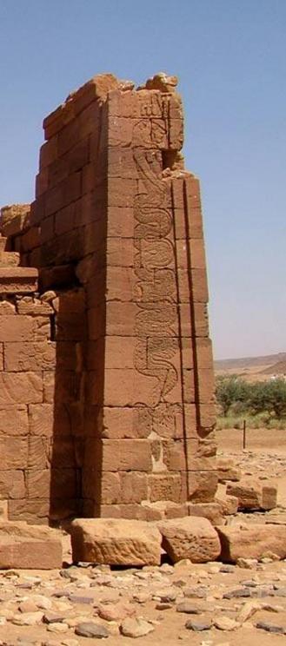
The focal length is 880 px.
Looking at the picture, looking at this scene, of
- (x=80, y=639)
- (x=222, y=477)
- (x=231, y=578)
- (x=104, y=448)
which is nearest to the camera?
(x=80, y=639)

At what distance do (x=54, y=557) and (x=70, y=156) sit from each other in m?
6.06

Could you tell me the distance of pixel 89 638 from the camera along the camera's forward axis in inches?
233

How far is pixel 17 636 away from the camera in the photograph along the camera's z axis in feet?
19.4

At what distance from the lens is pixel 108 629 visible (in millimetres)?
6148

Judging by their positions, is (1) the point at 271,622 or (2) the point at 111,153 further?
(2) the point at 111,153

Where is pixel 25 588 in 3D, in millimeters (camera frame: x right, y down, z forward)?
(-978, 2212, 7312)

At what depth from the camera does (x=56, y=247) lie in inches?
487

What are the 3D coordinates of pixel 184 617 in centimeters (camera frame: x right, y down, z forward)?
(31, 219, 652)

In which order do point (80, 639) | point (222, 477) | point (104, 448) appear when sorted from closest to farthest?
point (80, 639) → point (104, 448) → point (222, 477)

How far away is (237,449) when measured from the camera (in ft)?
85.2

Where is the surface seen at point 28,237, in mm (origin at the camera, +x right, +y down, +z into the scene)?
(-1783, -1331, 13641)

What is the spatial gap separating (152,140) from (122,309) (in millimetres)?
2251

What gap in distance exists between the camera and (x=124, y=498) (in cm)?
1015

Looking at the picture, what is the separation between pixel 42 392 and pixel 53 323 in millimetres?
906

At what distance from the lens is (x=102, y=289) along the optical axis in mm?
10664

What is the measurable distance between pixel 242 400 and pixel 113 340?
30.2m

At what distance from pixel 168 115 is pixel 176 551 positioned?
5.56 meters

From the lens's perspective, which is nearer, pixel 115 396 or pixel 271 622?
pixel 271 622

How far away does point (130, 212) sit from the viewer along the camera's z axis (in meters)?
10.8

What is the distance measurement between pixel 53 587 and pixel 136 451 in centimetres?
305

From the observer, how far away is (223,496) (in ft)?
41.8
